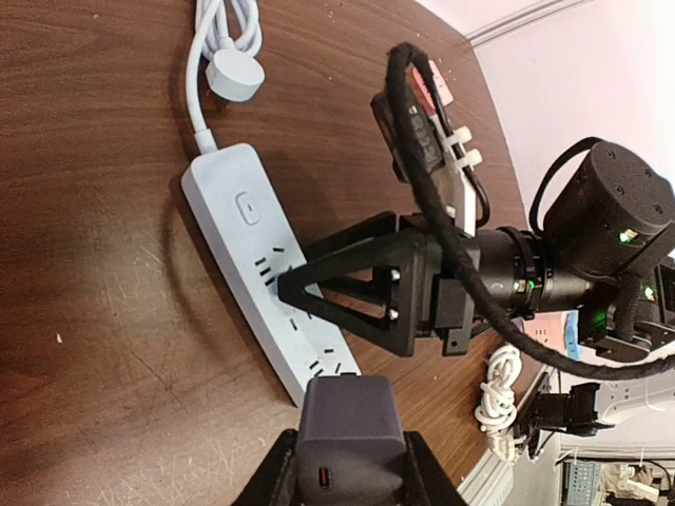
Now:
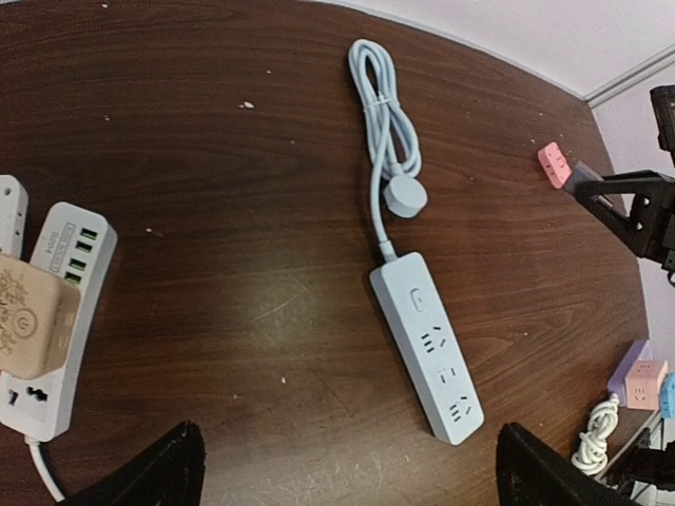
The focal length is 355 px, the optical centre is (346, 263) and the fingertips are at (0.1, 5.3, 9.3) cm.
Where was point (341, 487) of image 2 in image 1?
[174, 493]
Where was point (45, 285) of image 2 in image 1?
out of view
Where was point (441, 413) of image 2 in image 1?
[296, 374]
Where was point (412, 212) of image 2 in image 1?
[244, 93]
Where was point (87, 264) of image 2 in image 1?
out of view
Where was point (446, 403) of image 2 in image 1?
[303, 359]
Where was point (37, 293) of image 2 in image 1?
out of view
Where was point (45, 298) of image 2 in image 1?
out of view
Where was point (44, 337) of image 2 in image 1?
out of view
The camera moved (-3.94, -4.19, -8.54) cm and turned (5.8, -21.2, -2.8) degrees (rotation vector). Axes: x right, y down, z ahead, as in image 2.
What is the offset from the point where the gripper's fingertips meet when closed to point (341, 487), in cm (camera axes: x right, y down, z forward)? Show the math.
Same point in image 1: (174, 493)
Lens distortion: too large to triangulate
Estimated depth ≈ 25.4 cm
Right of the camera ≈ -0.5 cm
Down from the camera ≈ 18.6 cm
Offset = (right, down, depth) − fingertips = (-0.5, 18.6, 25.4) − (0.1, 5.3, 9.3) = (-0.6, 13.3, 16.1) cm
Between the fingers? no
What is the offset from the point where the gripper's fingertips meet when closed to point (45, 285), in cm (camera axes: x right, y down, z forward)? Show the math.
Same point in image 1: out of view, so can't triangulate
Estimated depth ≈ 13.1 cm
Right of the camera ≈ -14.8 cm
Down from the camera ≈ 1.1 cm
Offset = (right, down, depth) − fingertips = (-14.8, 1.1, 13.1) − (0.1, 5.3, 9.3) = (-14.9, -4.2, 3.8) cm
Between the fingers? no
